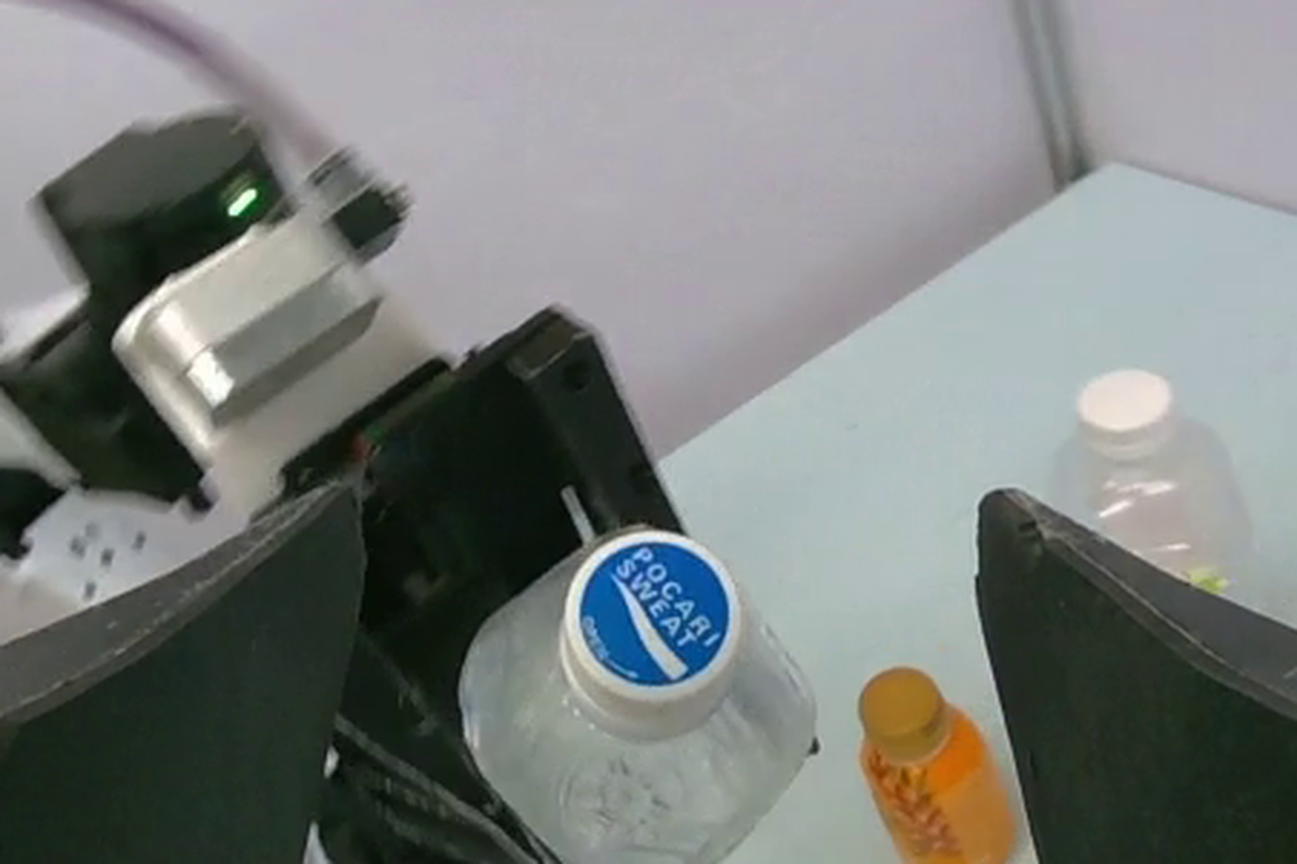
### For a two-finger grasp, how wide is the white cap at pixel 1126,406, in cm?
3.6 centimetres

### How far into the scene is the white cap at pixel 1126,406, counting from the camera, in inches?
18.2 inches

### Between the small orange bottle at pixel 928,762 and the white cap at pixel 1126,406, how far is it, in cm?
18.9 centimetres

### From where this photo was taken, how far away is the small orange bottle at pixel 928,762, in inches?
20.4 inches

